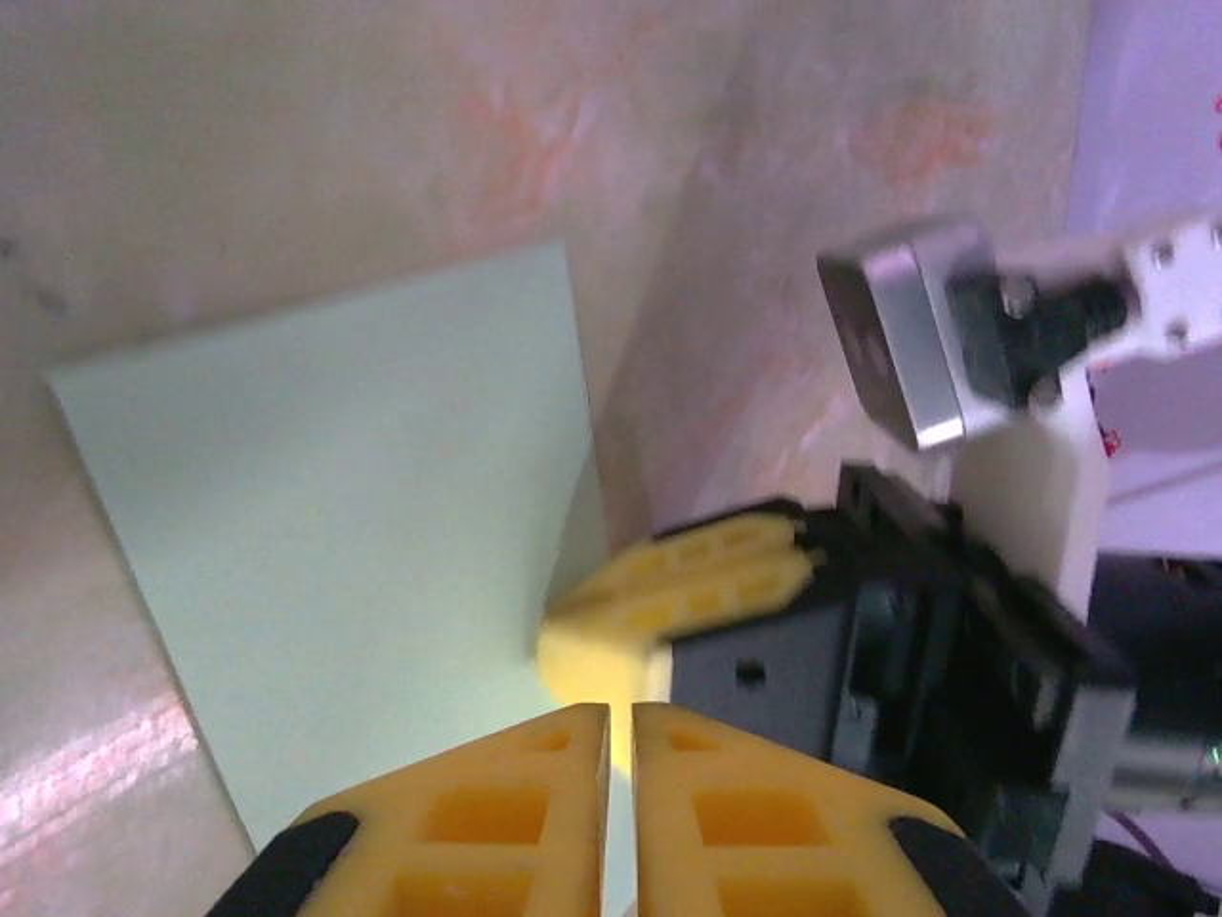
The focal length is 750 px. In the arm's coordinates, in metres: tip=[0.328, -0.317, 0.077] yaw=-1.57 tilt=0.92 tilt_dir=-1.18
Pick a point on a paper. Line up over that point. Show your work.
Paper: pixel (344, 516)
Spot straight below the gripper: (348, 573)
Error right in the picture ≈ 0.000 m
Error up in the picture ≈ 0.011 m
Picture right, in the arm's axes = (cos(yaw), sin(yaw)) = (cos(-1.57), sin(-1.57)) = (0.001, -1.000)
Picture up, in the arm's axes = (-sin(yaw), cos(yaw)) = (1.000, 0.001)
Move = error right × picture right + error up × picture up = 0.000 × (0.001, -1.000) + 0.011 × (1.000, 0.001) = (0.011, 0.000) m
Target = tip + move = (0.328, -0.317) + (0.011, 0.000) = (0.339, -0.317) m
Length of the move = √(0.011² + 0.000²) = 0.011 m
Lined up before the move (within 0.02 m)? 0.011 < 0.02, so yes
